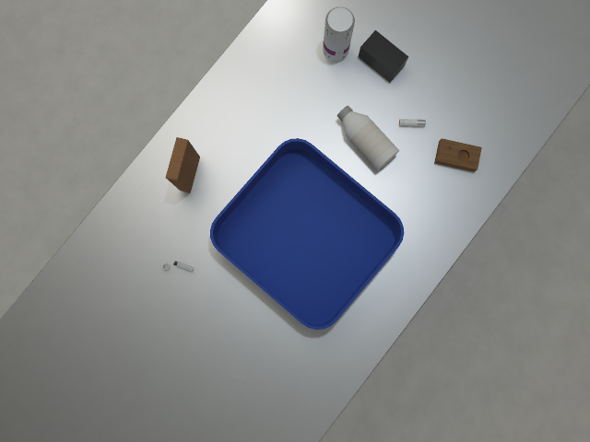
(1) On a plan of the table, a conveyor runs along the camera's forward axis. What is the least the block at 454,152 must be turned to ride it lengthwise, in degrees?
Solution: 75
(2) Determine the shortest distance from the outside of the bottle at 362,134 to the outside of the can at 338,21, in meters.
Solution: 0.10
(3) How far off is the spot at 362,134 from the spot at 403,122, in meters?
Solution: 0.10
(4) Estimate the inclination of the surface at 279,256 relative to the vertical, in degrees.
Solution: 90
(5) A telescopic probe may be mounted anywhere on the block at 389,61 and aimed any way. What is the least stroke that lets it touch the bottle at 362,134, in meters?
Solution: 0.09
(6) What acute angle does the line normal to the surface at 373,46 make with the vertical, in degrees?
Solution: 0
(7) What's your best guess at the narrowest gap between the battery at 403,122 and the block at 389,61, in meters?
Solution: 0.08
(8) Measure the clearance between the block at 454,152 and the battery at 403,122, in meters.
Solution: 0.04
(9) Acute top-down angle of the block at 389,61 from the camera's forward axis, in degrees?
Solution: 47
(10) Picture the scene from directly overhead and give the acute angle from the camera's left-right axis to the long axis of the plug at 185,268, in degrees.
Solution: 21
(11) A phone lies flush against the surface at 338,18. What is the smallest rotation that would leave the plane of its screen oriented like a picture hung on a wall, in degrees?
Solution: 90
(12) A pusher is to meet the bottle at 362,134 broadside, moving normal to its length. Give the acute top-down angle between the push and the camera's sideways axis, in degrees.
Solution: 39
